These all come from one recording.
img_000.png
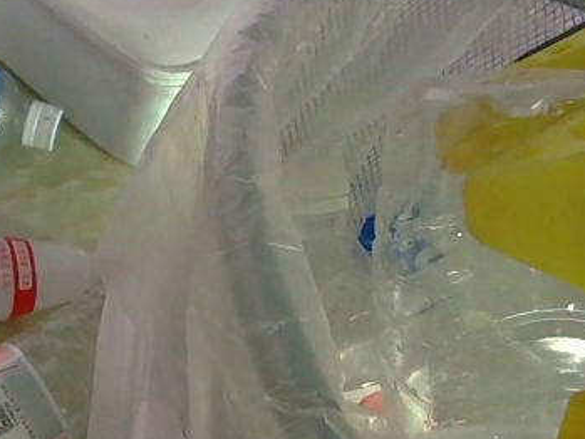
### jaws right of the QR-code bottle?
Yes.

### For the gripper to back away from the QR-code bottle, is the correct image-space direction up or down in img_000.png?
Up.

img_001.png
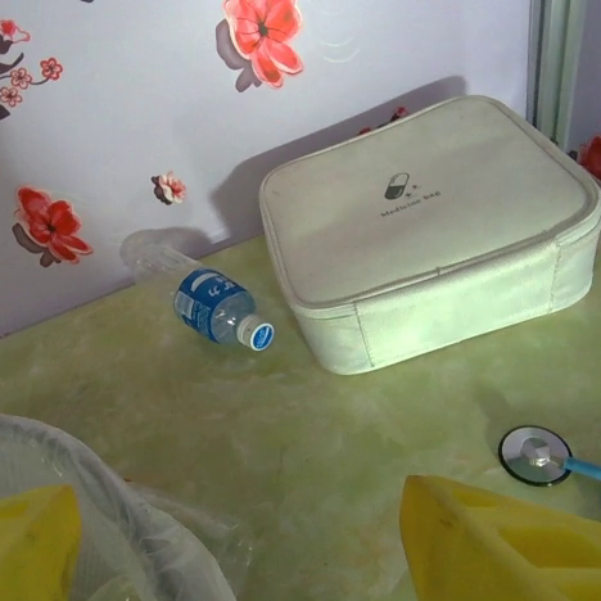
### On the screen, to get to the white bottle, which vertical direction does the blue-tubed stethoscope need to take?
Up.

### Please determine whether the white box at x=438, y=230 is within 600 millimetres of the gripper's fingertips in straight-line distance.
Yes.

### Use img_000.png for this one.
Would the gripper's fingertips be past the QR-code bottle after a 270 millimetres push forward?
Yes.

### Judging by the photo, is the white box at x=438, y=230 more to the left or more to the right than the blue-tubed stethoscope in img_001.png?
Left.

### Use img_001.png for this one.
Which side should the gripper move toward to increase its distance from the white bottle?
Right.

